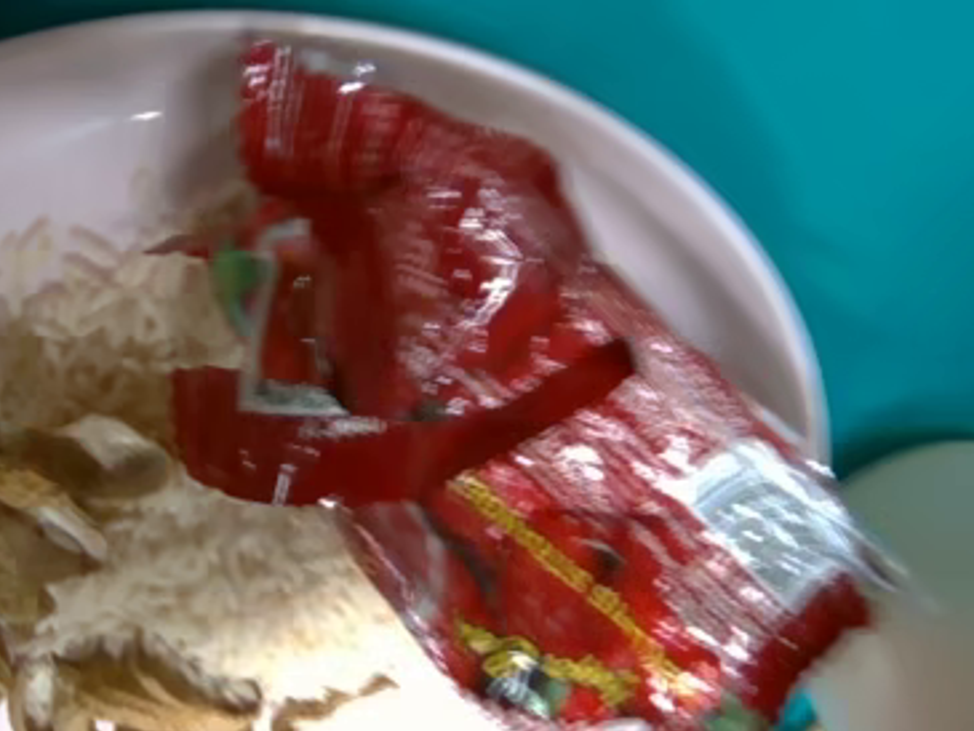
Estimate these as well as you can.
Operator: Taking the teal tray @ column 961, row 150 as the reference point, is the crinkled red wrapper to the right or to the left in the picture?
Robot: Left.
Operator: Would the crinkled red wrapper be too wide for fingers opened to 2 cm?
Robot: Yes.
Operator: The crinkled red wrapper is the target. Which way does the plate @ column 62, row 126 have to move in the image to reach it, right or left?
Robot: Right.
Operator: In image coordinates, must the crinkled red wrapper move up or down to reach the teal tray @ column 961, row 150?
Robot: Up.
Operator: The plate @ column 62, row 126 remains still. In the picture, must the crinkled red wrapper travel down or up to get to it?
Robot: Up.
